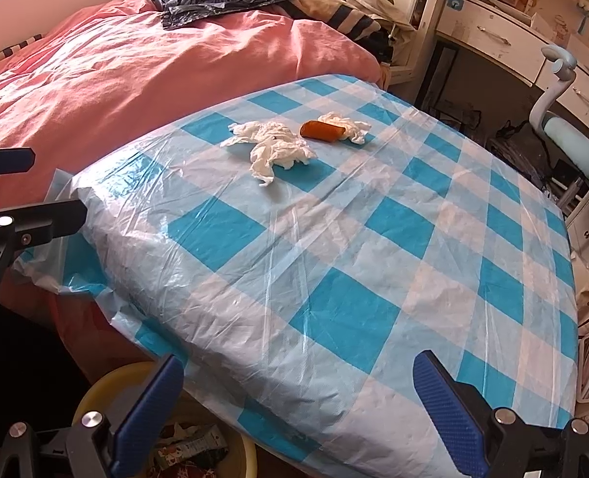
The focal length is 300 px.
camera to the spot at <324, 408> distance pls 134 mm
I want to know how far the spot at <224, 25> is from the camera. 525 mm
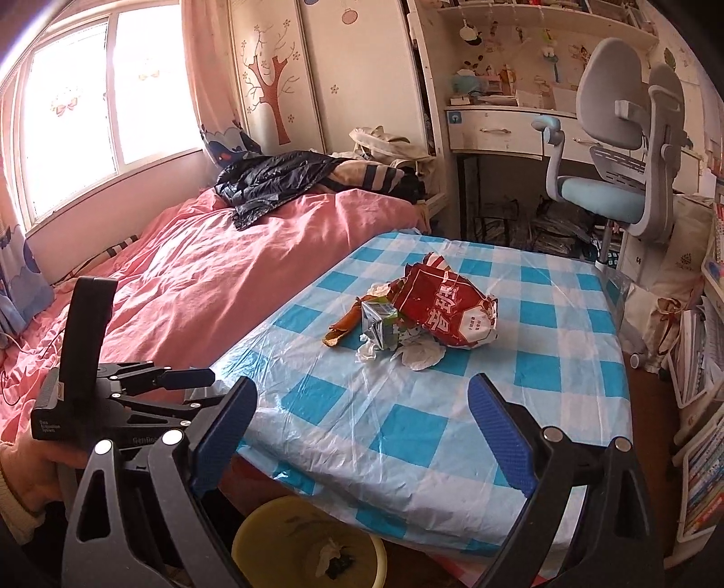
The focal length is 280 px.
camera to the spot at <444, 441> distance pls 212 mm
I want to know how far the spot at <445, 205> is from the camera. 1090 mm
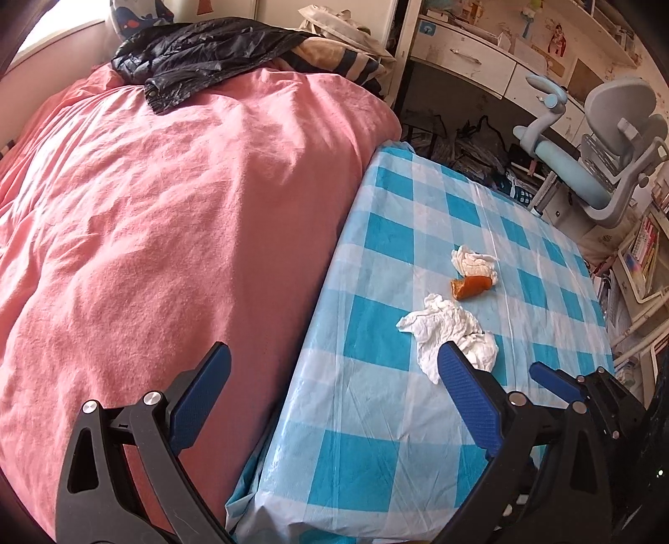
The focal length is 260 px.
camera to the spot at <275, 260> distance pls 203 mm
I want to know how far the spot at <337, 342> is from the camera. 190 mm
